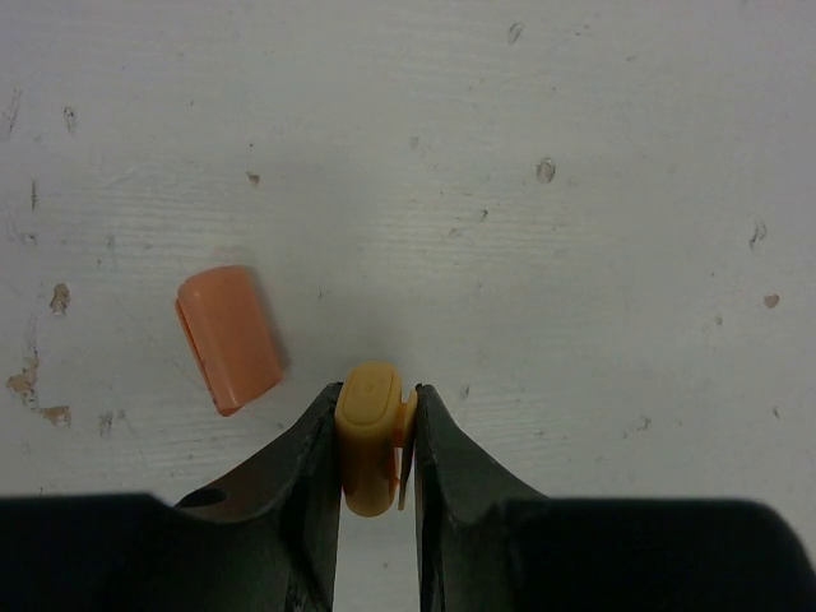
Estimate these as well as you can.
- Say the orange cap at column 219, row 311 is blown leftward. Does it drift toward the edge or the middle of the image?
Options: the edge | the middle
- the edge
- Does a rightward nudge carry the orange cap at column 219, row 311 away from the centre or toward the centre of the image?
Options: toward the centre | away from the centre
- toward the centre
